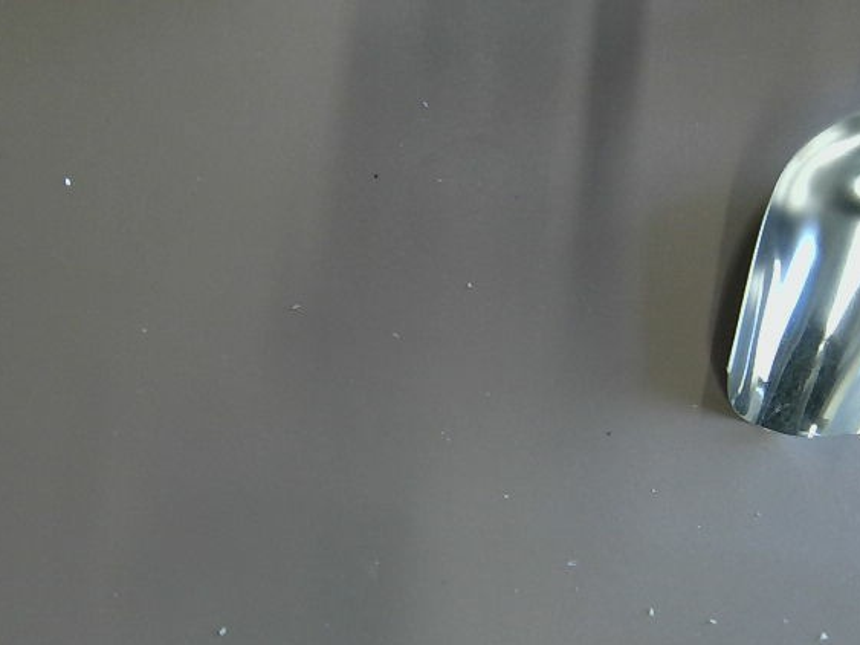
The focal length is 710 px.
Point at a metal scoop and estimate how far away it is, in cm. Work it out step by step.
Pixel: (824, 347)
Edge pixels: (822, 132), (822, 434)
Size in the image = 434 - 132 = 302 px
Physical size ≈ 13.2 cm
Depth = focal length × physical size / size in the image = 710 × 13.2 / 302 = 31.0 cm
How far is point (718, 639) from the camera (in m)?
0.32
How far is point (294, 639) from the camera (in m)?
0.32
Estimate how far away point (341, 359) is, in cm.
33.3
